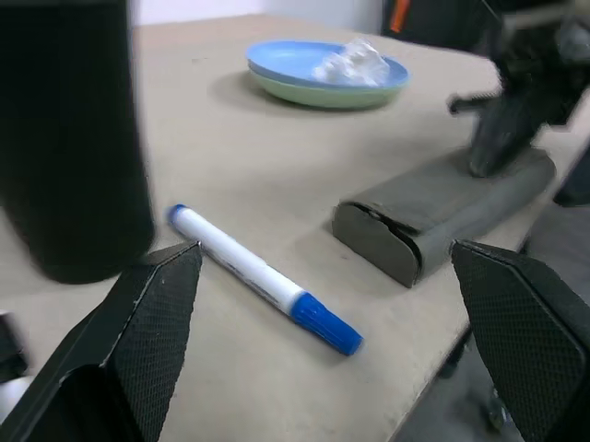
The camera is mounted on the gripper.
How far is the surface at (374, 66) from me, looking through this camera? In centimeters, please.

38.0 centimetres

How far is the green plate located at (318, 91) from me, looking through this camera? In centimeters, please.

34.0 centimetres

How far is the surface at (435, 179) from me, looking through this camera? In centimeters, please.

20.7 centimetres

